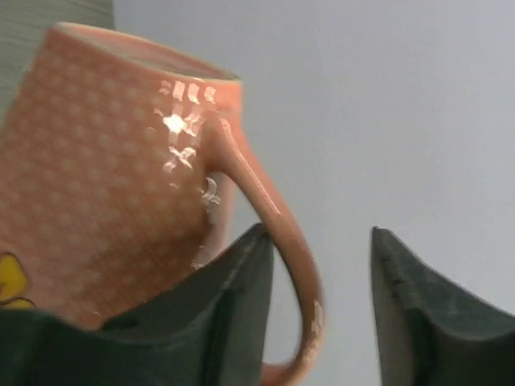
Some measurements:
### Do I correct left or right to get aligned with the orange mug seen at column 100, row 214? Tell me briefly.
The orange mug seen at column 100, row 214 lies to the gripper's left.

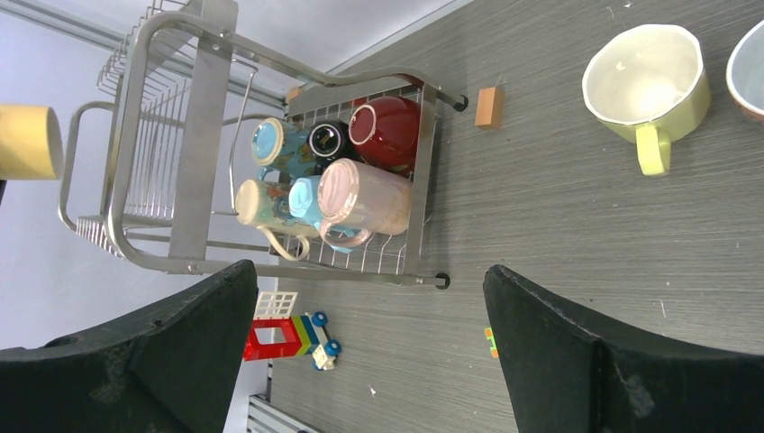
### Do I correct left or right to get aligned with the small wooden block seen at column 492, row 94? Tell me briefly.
The small wooden block seen at column 492, row 94 lies to the gripper's right.

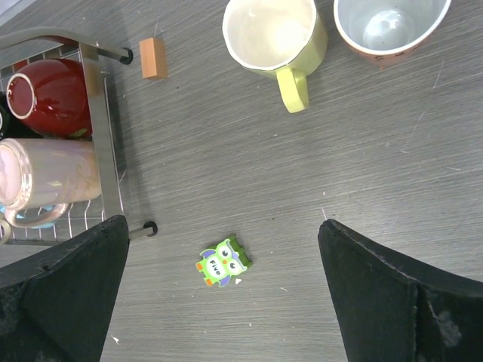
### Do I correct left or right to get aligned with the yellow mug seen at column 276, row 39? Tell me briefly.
The yellow mug seen at column 276, row 39 lies to the gripper's right.

